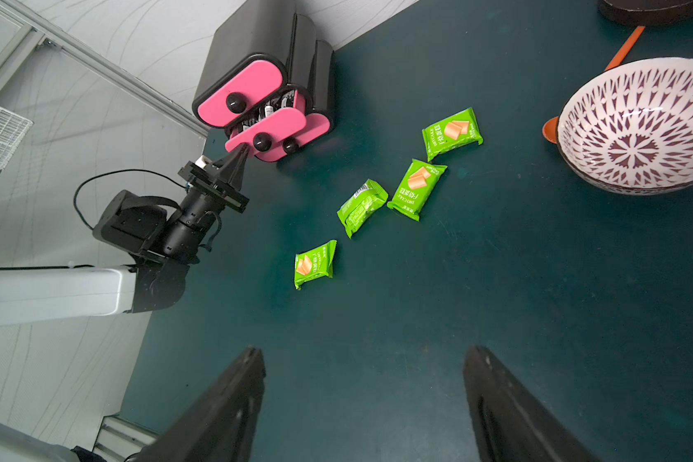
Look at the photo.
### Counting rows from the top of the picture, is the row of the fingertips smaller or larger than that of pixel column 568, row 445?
smaller

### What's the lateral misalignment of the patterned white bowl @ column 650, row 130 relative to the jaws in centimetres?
right: 26.6 cm

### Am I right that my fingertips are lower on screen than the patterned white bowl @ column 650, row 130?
yes

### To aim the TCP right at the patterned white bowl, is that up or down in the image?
up

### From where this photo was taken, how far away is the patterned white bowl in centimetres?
roughly 25.3 cm

